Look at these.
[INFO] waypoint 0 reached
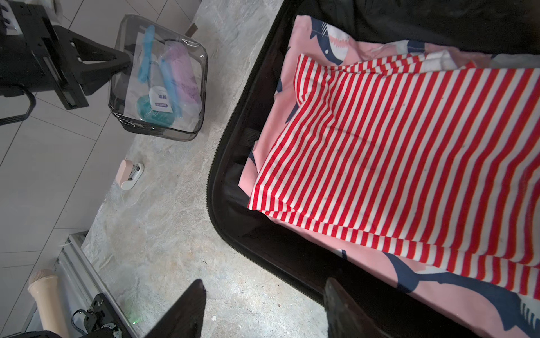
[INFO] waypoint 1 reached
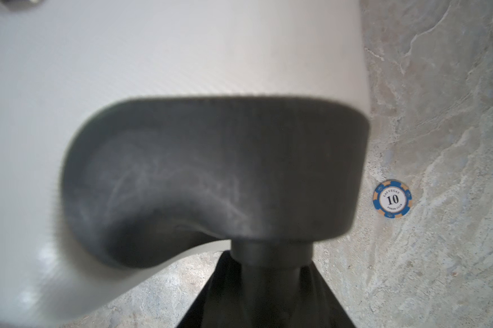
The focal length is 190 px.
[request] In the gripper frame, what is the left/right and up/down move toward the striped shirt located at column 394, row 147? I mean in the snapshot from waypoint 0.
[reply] 0.143 m right and 0.028 m up
